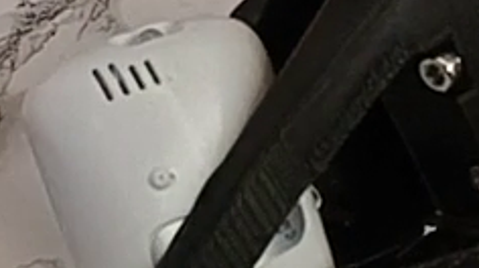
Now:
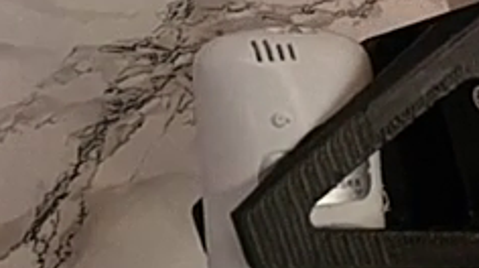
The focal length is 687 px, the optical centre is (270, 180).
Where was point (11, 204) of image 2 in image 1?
out of view
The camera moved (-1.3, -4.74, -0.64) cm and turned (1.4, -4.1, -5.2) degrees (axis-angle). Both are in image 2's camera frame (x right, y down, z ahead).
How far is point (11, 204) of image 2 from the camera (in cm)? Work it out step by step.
Same point in image 1: out of view, so can't triangulate
Depth by eye ≈ 30.7 cm
